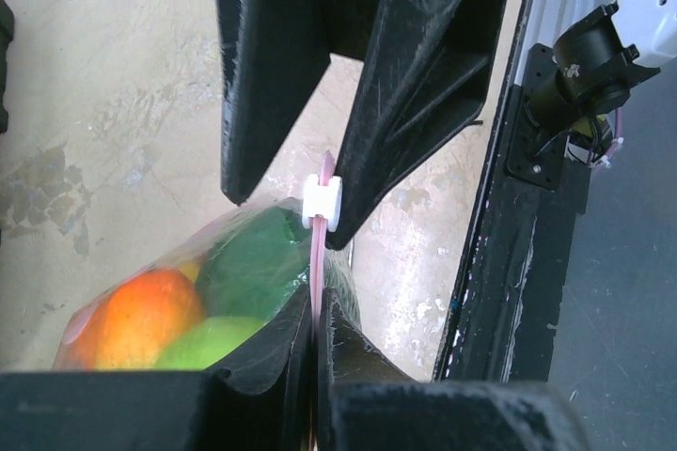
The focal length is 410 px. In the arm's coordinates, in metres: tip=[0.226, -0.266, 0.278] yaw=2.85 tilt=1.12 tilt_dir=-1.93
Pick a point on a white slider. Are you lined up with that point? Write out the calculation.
White slider: pixel (322, 202)
Going straight down, the gripper lands at: (292, 325)
Offset right in the picture: about -0.003 m
Offset up in the picture: about 0.022 m
Picture right, in the arm's axes = (cos(yaw), sin(yaw)) = (cos(2.85), sin(2.85)) = (-0.958, 0.287)
Picture up, in the arm's axes = (-sin(yaw), cos(yaw)) = (-0.287, -0.958)
Move = offset right * picture right + offset up * picture up = -0.003 * (-0.958, 0.287) + 0.022 * (-0.287, -0.958) = (-0.003, -0.022) m
New position = tip + move = (0.226, -0.266) + (-0.003, -0.022) = (0.223, -0.288) m
Length of the move = sqrt((-0.003)^2 + (-0.022)^2) = 0.022 m
Lined up (within 0.02 m)? 0.022 >= 0.02, so no
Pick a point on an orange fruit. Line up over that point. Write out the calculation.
Orange fruit: pixel (138, 305)
Going straight down, the gripper lands at: (292, 325)
Offset right in the picture: about -0.087 m
Offset up in the picture: about 0.001 m
Picture right, in the arm's axes = (cos(yaw), sin(yaw)) = (cos(2.85), sin(2.85)) = (-0.958, 0.287)
Picture up, in the arm's axes = (-sin(yaw), cos(yaw)) = (-0.287, -0.958)
Move = offset right * picture right + offset up * picture up = -0.087 * (-0.958, 0.287) + 0.001 * (-0.287, -0.958) = (0.083, -0.026) m
New position = tip + move = (0.226, -0.266) + (0.083, -0.026) = (0.309, -0.292) m
Length of the move = sqrt(0.083^2 + (-0.026)^2) = 0.087 m
Already lined up (within 0.02 m)? 0.087 >= 0.02, so no
